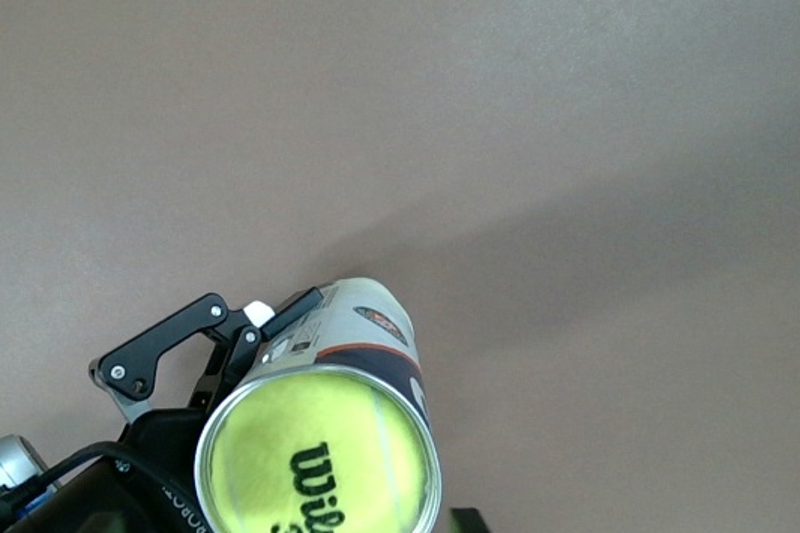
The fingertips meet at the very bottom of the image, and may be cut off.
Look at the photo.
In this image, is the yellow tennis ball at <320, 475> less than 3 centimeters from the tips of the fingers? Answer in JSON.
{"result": true}
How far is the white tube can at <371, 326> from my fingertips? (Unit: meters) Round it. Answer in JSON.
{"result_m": 0.08}
